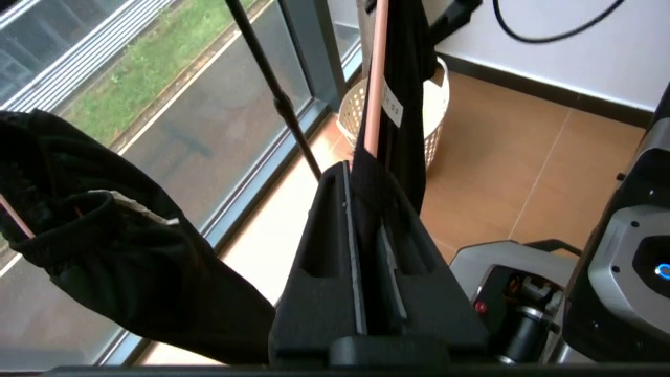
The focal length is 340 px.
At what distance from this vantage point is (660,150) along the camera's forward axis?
1.343 feet

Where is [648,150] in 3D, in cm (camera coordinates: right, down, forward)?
(39.2, -4.8, 41.6)

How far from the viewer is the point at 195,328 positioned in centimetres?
40.0

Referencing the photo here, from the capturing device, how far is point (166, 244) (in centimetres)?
40.4

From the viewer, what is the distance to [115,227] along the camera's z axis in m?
0.358

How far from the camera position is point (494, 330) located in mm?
936

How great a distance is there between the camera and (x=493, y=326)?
938 mm

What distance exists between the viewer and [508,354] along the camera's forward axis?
2.994ft

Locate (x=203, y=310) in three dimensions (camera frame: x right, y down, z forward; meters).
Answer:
(-0.167, 0.158, 0.441)

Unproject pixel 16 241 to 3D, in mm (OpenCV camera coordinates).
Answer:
(-276, 46, 295)

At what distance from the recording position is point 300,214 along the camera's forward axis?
148.3 centimetres

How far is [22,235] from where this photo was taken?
0.295m
